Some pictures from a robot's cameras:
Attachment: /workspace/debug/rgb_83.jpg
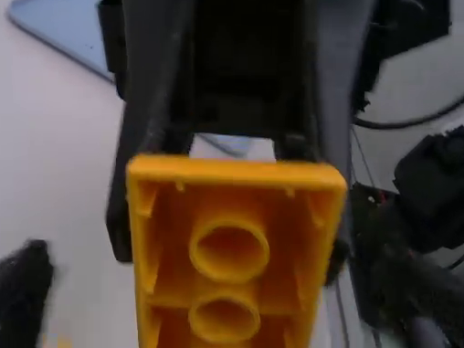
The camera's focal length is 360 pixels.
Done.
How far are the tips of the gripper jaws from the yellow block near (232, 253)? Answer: Approx. 4 centimetres.
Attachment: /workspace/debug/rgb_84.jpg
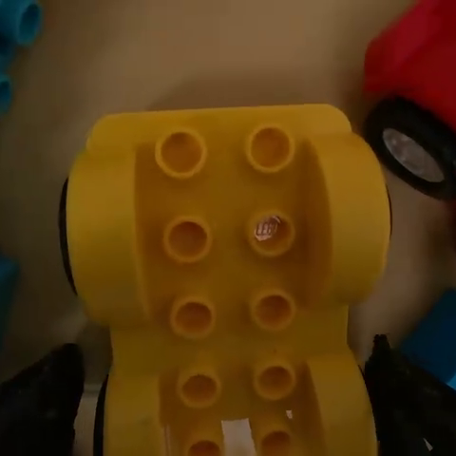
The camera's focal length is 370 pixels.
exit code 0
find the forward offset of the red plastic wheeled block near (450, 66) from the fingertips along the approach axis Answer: Approx. 1 centimetre.
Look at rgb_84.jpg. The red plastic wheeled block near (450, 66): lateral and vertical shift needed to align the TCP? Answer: Right by 4 centimetres, up by 7 centimetres.
